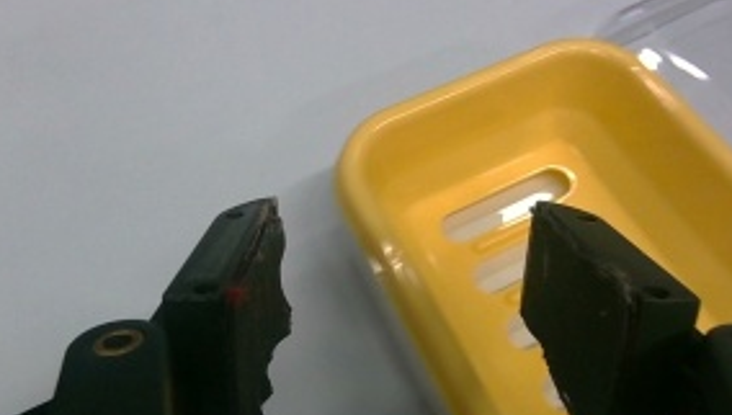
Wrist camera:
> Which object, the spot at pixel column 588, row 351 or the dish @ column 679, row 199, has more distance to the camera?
Of the spot at pixel column 588, row 351 and the dish @ column 679, row 199, the one farther from the camera is the dish @ column 679, row 199.
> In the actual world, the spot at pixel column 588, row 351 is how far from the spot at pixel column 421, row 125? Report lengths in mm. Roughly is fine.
Measured point to point, the spot at pixel column 588, row 351 and the spot at pixel column 421, row 125 are 88 millimeters apart.
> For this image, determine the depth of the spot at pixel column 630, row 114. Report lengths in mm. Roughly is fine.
Relative to the camera, the spot at pixel column 630, row 114 sits at a depth of 162 millimeters.
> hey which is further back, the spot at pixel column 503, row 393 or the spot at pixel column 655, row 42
Between the spot at pixel column 655, row 42 and the spot at pixel column 503, row 393, the one that lies farther from the camera is the spot at pixel column 655, row 42.
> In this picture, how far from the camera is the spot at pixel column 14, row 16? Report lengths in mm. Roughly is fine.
The estimated depth of the spot at pixel column 14, row 16 from the camera is 238 millimeters.
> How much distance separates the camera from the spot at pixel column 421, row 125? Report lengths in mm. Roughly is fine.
The picture puts the spot at pixel column 421, row 125 at a depth of 157 millimeters.
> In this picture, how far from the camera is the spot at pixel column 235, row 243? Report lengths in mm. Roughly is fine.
Along the camera's viewing axis, the spot at pixel column 235, row 243 is 88 millimeters out.
